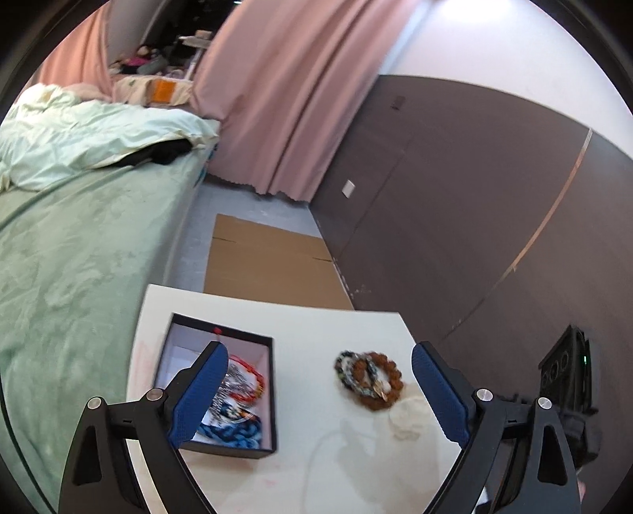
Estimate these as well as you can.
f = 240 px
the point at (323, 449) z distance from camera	21.4 centimeters.
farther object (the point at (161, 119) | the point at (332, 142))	The point at (332, 142).
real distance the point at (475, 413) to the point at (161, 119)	85.1 centimeters.
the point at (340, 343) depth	34.6 centimeters.
